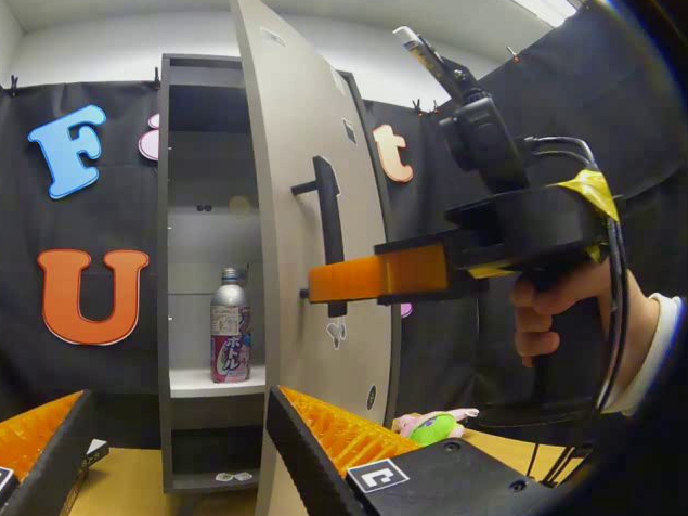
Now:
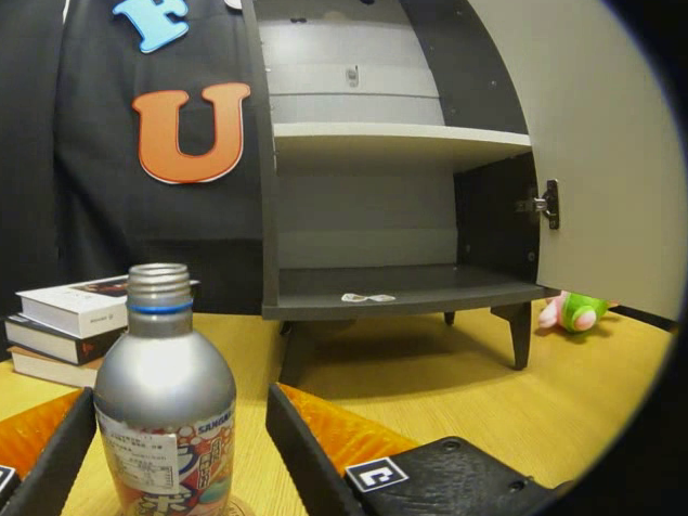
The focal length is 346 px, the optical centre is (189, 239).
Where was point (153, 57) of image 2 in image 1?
[60, 206]
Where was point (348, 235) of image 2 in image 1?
[224, 408]
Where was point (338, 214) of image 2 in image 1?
hidden
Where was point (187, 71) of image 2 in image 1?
[92, 227]
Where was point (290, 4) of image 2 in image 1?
[202, 189]
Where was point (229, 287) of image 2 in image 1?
[127, 434]
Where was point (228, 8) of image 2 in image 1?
[140, 156]
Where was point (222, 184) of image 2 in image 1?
[118, 347]
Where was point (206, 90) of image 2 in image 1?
[108, 255]
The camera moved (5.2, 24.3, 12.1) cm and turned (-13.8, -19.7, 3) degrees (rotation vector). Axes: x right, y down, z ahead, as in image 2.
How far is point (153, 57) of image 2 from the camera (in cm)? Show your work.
Match in image 1: (60, 206)
Lens distortion: too large to triangulate
Depth ≈ 85.3 cm
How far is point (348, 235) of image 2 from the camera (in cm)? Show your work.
Match in image 1: (224, 408)
Lens distortion: too large to triangulate
Depth ≈ 54.0 cm
